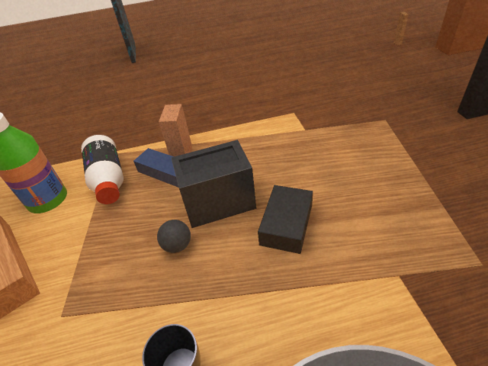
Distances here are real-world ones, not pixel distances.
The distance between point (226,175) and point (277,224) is 0.082 m.
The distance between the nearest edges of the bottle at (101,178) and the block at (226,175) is 0.083 m.
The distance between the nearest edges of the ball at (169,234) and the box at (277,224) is 0.081 m.
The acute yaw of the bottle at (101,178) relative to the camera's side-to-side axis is 67°.
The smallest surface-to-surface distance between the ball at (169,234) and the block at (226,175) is 0.010 m.
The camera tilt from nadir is 46°.
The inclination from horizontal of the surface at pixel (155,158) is 0°.
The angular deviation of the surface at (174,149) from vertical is 0°.
